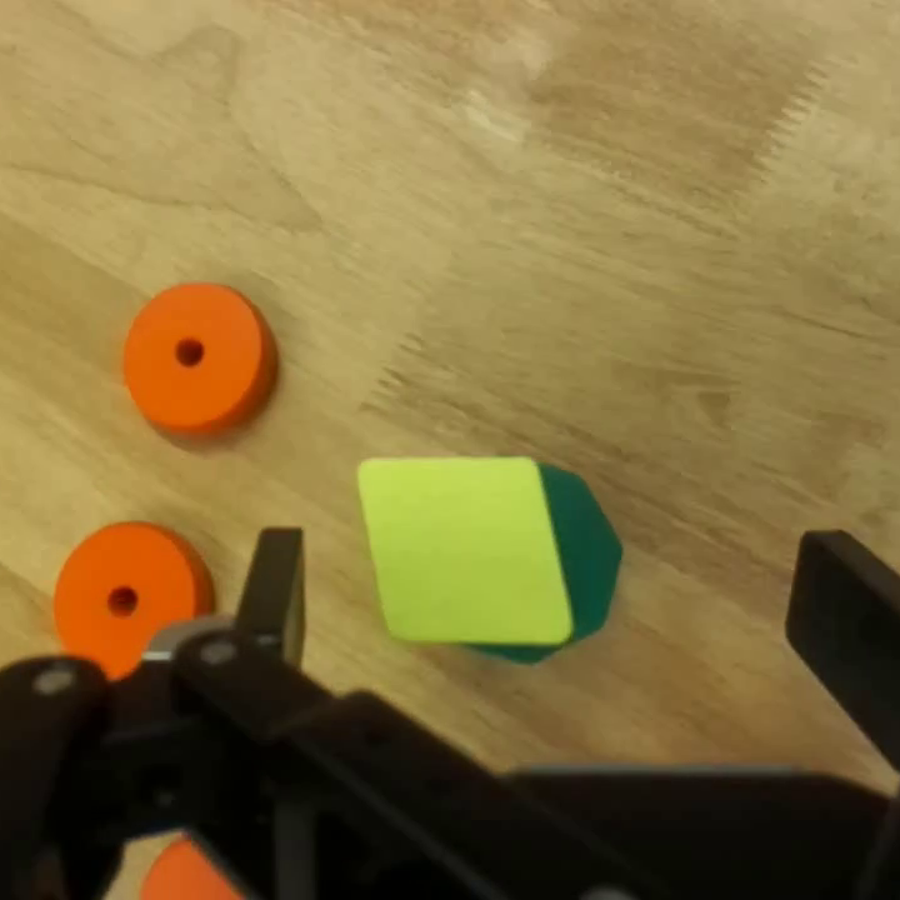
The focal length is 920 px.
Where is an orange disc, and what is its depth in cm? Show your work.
Position in the image: (201, 351)
Endpoints: (124, 359), (276, 359)
Apparent span = 276 - 124 = 152 px
True span ≈ 3.7 cm
Distance = focal length × true span / apparent span = 920 × 3.7 / 152 = 22.4 cm
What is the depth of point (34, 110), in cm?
24.7
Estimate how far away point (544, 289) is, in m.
0.216
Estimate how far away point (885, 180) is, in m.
0.207
